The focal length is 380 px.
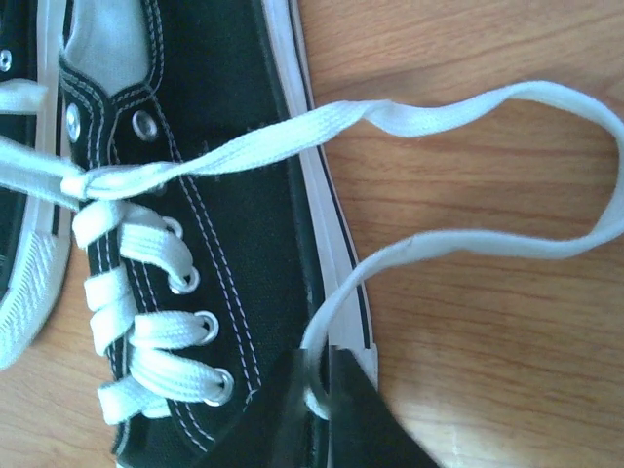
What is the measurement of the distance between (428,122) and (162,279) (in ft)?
0.30

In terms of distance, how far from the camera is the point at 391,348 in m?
0.12

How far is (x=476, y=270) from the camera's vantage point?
0.11m

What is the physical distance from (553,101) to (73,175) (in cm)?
13.0

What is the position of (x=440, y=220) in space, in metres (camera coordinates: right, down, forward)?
(0.039, -0.004, 0.116)

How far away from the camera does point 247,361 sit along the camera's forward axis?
0.352 feet

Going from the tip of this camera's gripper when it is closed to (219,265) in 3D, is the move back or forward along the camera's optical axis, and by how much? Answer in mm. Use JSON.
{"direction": "forward", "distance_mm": 19}

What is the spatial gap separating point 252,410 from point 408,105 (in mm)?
94

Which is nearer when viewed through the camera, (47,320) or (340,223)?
(340,223)

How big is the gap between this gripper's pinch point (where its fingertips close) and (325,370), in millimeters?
3

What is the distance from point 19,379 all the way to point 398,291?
0.826ft

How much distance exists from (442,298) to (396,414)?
0.04 metres

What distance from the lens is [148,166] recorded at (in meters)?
0.10

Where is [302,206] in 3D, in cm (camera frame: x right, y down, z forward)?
(-0.3, -0.8, 11.1)

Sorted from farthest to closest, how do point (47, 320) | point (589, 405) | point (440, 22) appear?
point (47, 320) → point (440, 22) → point (589, 405)

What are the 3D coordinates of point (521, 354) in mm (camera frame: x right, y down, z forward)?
(57, 33, 103)

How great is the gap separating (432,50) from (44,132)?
0.666 ft

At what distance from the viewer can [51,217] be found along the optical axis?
0.21m

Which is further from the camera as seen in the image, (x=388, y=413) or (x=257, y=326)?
(x=257, y=326)

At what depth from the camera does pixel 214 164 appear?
97 mm

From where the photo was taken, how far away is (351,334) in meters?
0.11

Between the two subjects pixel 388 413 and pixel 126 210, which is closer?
pixel 388 413

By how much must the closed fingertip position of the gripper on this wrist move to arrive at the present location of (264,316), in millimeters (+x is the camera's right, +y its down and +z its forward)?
(-15, -10, 13)

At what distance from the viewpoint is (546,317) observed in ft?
0.33

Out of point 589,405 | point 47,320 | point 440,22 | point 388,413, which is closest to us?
point 388,413

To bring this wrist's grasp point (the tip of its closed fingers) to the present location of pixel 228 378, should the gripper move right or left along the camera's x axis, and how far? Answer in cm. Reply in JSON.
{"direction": "left", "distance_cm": 2.4}

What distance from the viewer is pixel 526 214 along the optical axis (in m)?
0.10
